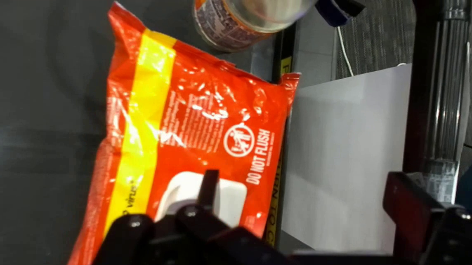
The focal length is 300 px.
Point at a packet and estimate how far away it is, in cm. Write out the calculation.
Position in the image: (197, 114)
Edge pixels: (97, 150), (273, 182)
Apparent size = sqrt((273 - 97)^2 + (182 - 150)^2) = 179 px
True size: about 12.9 cm
Depth = focal length * true size / apparent size = 300 * 12.9 / 179 = 21.6 cm
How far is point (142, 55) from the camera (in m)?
0.193
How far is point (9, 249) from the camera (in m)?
0.213
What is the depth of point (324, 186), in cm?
37.5
